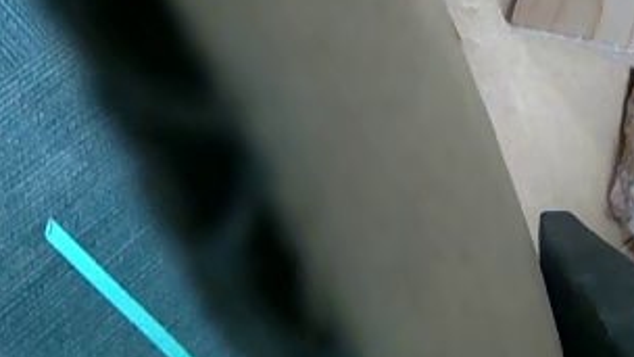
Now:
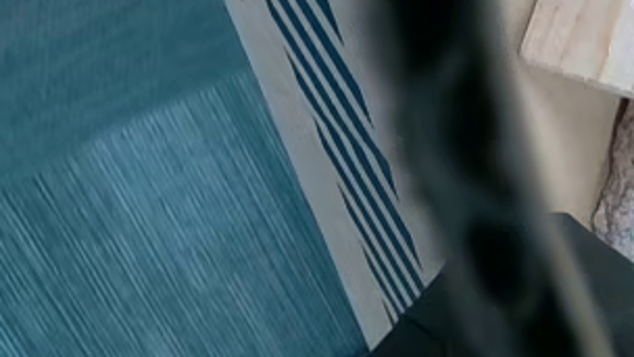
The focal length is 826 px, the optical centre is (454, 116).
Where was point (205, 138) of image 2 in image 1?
out of view
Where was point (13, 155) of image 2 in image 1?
out of view
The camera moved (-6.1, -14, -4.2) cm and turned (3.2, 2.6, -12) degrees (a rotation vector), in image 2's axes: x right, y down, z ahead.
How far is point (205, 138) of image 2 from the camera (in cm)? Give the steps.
In image 1: out of view, so can't triangulate
Estimated depth ~ 19.8 cm
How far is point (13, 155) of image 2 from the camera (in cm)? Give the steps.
In image 1: out of view, so can't triangulate
Estimated depth ~ 18.0 cm
